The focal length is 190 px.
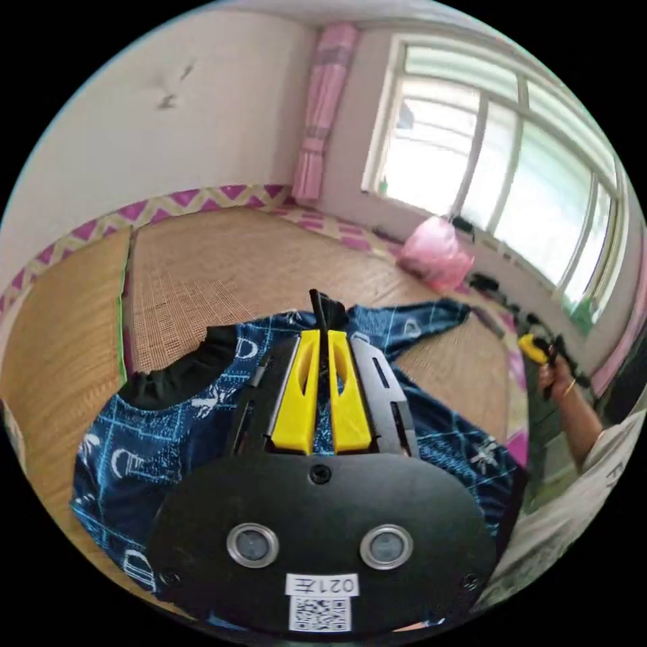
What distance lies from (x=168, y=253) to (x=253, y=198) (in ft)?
5.432

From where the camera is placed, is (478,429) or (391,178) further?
(391,178)

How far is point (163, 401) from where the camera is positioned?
29.6 centimetres

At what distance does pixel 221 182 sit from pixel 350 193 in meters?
1.497

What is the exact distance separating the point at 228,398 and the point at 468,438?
2.024ft

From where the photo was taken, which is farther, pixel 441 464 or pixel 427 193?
pixel 427 193

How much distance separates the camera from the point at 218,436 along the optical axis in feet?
0.945

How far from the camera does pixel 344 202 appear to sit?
195.4cm

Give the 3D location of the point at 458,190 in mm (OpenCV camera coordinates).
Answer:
(1325, -1380, 1289)

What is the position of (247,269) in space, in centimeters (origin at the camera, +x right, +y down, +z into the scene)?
(-36.2, -27.8, 80.7)

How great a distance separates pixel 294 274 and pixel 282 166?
213.4 centimetres

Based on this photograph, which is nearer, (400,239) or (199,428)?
(199,428)

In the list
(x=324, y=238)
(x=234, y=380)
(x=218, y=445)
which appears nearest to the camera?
(x=218, y=445)

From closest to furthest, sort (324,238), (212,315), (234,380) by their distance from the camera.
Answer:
(234,380)
(212,315)
(324,238)

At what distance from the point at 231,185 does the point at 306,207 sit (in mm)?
1031

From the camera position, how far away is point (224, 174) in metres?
1.514

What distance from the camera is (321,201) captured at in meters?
2.110

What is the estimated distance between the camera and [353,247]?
136.3cm

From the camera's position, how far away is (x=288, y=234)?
130.7cm

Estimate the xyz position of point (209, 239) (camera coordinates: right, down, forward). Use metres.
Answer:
(-0.754, -0.582, 1.011)

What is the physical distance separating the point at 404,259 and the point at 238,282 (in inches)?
42.79

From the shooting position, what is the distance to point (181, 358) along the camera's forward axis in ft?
1.279

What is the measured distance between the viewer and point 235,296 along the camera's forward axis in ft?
2.116
